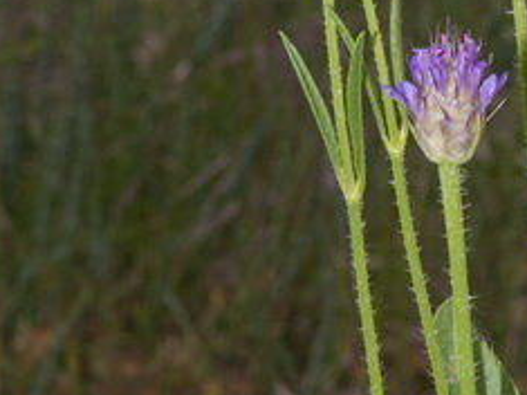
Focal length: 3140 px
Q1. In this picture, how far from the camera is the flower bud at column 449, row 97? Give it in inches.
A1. 17.9 inches

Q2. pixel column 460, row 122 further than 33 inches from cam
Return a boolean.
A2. false

